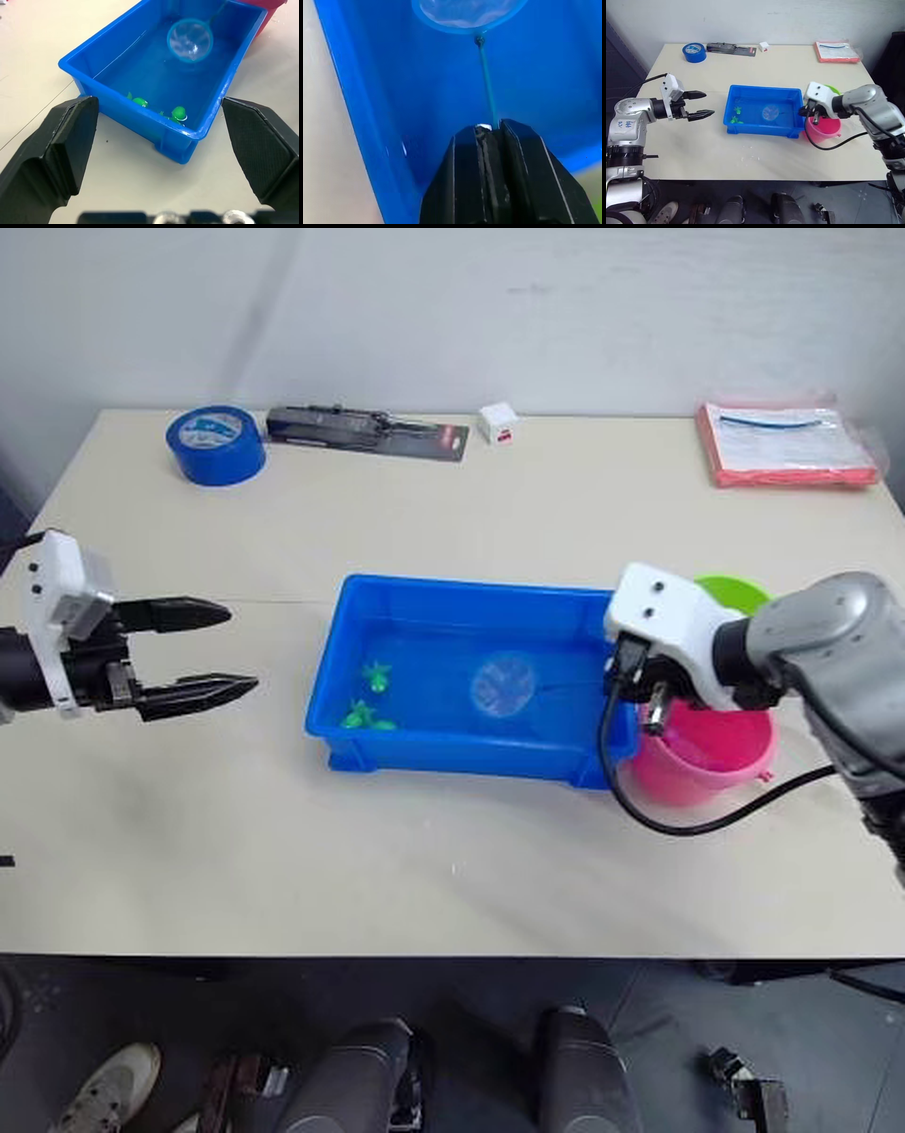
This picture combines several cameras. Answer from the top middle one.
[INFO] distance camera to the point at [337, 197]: 17.6 centimetres
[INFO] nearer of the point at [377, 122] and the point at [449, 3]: the point at [377, 122]
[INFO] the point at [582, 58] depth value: 20.4 centimetres
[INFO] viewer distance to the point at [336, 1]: 12.5 centimetres
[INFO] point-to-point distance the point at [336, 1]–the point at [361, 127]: 5.6 centimetres
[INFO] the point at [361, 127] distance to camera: 11.4 centimetres
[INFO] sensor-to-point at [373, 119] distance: 11.7 centimetres
